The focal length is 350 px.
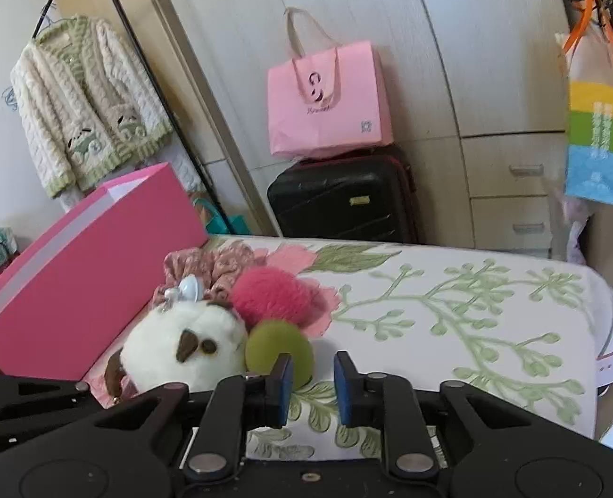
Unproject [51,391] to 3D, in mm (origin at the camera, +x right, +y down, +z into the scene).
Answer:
(-132, 69, 135)

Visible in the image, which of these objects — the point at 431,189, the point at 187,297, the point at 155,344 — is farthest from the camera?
the point at 431,189

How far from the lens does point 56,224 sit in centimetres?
42.3

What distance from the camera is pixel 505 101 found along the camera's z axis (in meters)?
0.715

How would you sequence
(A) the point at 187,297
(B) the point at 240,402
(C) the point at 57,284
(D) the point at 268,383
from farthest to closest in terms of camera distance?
(C) the point at 57,284 > (A) the point at 187,297 > (D) the point at 268,383 > (B) the point at 240,402

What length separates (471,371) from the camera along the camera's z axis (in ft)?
0.552

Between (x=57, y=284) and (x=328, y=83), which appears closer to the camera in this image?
(x=57, y=284)

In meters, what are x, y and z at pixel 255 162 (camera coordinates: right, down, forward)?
(-0.170, -0.291, 1.157)

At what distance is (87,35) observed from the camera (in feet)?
3.055

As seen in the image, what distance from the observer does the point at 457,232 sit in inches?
39.76

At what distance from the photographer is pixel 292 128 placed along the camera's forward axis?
0.870 m

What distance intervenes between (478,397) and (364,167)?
2.492ft

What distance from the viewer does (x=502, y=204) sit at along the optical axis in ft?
2.906

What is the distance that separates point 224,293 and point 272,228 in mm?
1224

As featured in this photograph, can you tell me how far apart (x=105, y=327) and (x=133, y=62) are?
1.160m

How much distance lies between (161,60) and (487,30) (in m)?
1.117

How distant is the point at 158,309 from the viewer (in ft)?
0.671

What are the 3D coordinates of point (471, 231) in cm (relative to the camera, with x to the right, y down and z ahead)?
(49.7, -6.1, 98.2)

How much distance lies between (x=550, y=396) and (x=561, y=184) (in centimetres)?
85.4

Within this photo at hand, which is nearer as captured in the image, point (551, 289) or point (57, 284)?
point (551, 289)

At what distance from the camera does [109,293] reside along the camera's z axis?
0.316m

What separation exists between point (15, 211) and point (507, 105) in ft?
6.416

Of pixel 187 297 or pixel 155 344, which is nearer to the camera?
pixel 155 344
